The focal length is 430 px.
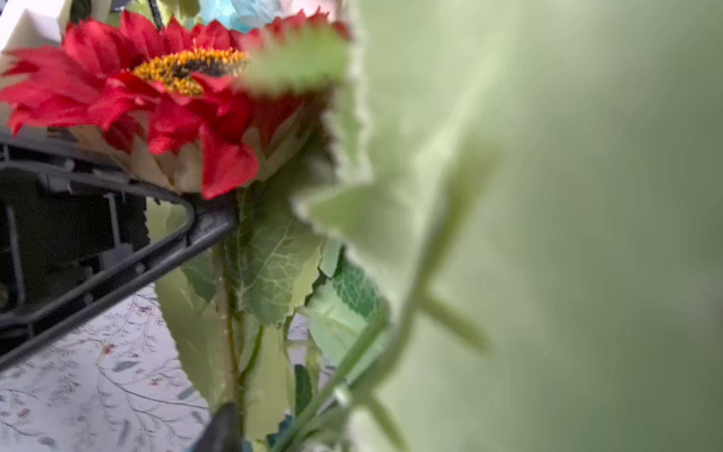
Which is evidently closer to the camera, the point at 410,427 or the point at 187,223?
the point at 410,427

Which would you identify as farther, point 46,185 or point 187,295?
point 187,295

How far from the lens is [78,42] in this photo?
0.112 m

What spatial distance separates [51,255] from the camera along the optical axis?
5.02 inches

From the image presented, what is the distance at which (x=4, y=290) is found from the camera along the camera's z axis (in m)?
0.111

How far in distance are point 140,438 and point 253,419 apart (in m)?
0.362

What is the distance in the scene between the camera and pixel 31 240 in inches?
4.69

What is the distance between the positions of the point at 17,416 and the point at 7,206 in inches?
20.19

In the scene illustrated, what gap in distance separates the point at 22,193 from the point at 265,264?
2.91 inches

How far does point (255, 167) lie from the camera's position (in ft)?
0.364

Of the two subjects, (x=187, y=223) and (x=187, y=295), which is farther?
(x=187, y=295)

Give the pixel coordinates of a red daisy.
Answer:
[160,84]

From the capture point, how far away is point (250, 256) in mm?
142

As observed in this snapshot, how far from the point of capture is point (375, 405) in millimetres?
64

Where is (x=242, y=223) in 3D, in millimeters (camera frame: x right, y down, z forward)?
(-40, -1, 139)

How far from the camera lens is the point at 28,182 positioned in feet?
0.388

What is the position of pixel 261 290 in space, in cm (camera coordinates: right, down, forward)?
(-3.4, 1.9, 14.3)

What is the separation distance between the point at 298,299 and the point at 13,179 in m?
0.088
